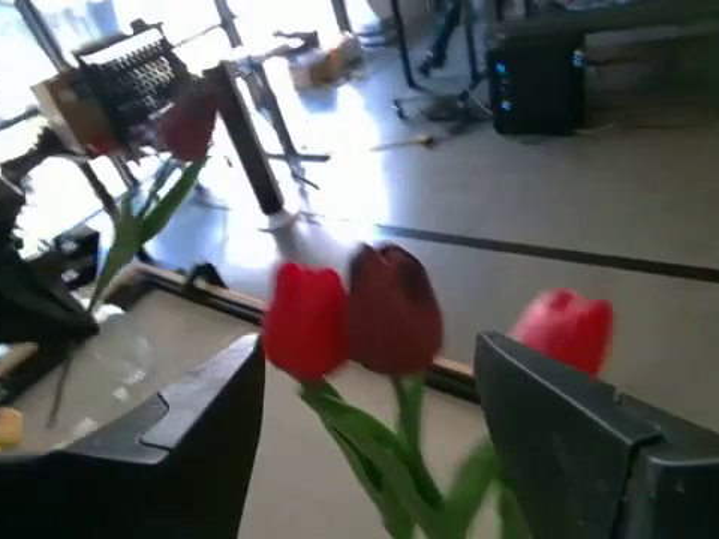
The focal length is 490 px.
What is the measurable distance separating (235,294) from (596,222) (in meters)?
1.805

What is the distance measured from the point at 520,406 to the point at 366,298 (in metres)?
0.071

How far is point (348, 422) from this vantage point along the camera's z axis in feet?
0.546

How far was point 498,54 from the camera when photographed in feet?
9.121

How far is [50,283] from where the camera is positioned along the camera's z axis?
0.347 m

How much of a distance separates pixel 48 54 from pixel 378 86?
2618 millimetres

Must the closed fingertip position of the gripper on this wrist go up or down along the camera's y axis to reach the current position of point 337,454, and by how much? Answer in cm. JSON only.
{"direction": "down", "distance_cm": 17.2}

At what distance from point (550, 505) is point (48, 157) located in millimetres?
2863

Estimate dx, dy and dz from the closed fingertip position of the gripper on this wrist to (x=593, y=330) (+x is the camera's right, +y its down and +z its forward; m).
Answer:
(0.066, 0.000, 0.041)

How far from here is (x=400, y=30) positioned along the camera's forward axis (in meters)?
3.576

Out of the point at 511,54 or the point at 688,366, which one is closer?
the point at 688,366

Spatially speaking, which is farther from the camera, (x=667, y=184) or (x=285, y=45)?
(x=285, y=45)

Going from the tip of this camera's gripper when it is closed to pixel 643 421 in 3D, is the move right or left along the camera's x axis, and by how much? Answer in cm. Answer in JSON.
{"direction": "right", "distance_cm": 3.4}

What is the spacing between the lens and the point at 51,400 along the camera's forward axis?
0.691 meters

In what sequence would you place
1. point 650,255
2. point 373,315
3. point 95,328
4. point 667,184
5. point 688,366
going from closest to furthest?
1. point 373,315
2. point 95,328
3. point 688,366
4. point 650,255
5. point 667,184

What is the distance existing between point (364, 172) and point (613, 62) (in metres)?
1.640

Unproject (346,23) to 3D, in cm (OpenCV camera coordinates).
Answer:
(-14.7, -275.0, 537.9)

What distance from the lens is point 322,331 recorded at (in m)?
0.152

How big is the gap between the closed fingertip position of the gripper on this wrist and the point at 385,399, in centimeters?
44.9

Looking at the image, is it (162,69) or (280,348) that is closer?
(280,348)

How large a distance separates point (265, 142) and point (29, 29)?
5.762 feet

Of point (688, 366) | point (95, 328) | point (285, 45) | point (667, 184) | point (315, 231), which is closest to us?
point (95, 328)

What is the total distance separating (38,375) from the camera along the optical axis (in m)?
0.741

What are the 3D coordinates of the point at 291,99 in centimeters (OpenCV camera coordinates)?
(-69.6, -172.7, 488.0)

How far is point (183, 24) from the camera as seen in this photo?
410.1 cm

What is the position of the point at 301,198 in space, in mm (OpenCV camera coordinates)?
(-366, -448, 3040)

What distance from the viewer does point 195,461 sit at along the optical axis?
6.3 cm
